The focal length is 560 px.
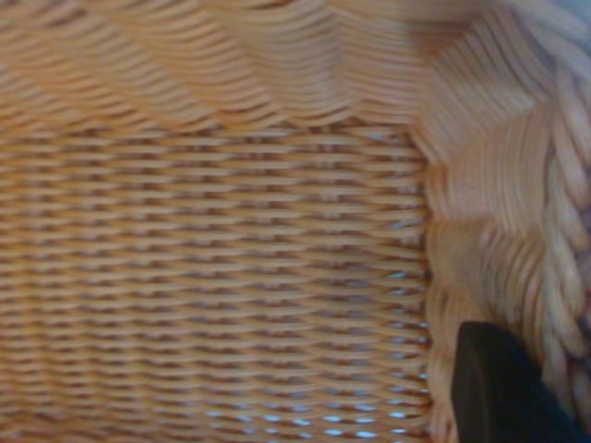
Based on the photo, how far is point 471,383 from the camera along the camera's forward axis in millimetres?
108

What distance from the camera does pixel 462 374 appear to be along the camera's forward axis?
4.60 inches

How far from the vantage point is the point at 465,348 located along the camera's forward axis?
11.6 cm

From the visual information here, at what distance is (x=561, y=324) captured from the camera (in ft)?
0.309

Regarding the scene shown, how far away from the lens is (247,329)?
20.3 cm

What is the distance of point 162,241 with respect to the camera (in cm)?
20.6

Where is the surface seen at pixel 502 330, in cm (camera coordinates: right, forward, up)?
(4.3, 11.5, -2.1)

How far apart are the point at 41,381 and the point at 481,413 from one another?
7.74 inches

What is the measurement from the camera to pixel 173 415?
220 mm

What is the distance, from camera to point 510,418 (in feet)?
0.289

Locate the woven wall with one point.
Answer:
[231, 258]

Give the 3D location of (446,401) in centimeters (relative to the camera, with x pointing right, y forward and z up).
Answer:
(4.9, 17.8, -5.5)
